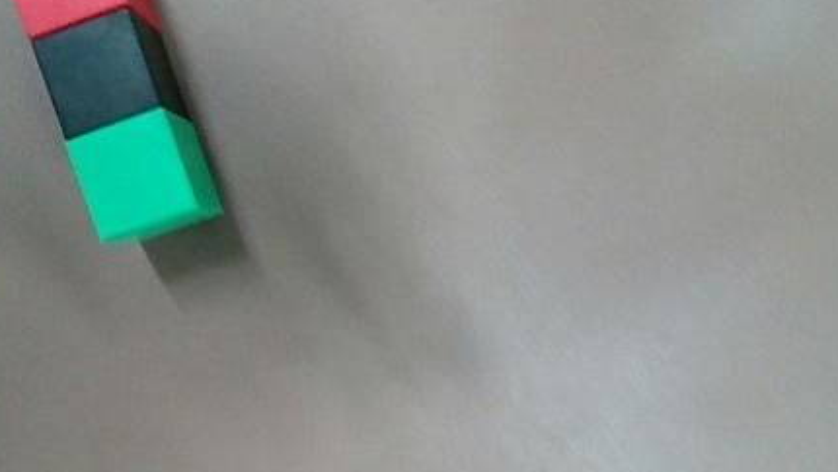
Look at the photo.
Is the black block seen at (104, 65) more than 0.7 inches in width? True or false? True.
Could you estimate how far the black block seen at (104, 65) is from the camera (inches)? 9.3 inches.
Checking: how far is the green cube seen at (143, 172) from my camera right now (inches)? 9.4 inches.
